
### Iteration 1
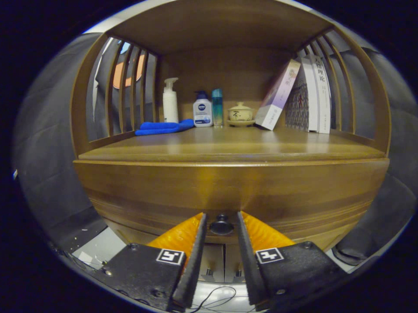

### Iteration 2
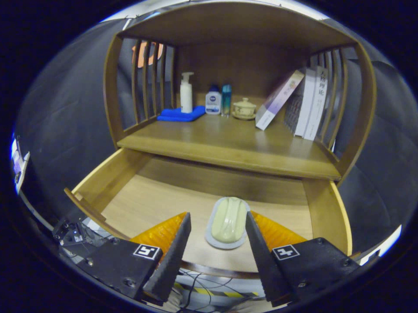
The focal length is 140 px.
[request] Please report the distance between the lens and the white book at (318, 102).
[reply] 26.3 cm.
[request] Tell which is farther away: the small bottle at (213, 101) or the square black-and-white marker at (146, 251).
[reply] The small bottle.
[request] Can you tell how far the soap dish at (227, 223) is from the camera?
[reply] 22.3 cm.
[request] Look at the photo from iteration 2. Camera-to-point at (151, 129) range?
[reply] 39.0 cm.
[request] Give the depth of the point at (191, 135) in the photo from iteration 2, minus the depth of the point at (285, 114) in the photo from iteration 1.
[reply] -6.2 cm.
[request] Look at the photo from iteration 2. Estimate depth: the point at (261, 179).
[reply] 35.8 cm.
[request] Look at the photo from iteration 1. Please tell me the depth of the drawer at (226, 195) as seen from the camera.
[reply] 13.0 cm.
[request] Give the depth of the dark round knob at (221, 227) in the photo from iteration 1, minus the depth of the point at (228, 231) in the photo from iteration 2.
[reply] -8.8 cm.
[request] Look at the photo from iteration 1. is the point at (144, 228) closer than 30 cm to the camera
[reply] Yep.
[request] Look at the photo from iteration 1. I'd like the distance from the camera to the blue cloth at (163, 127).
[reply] 34.8 cm.
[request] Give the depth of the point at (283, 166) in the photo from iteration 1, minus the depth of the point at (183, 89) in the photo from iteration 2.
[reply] -32.9 cm.
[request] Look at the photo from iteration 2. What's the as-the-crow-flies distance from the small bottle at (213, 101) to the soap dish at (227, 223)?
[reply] 45.8 cm.
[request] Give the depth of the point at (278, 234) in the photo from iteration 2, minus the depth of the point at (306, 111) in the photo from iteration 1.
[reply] -17.8 cm.
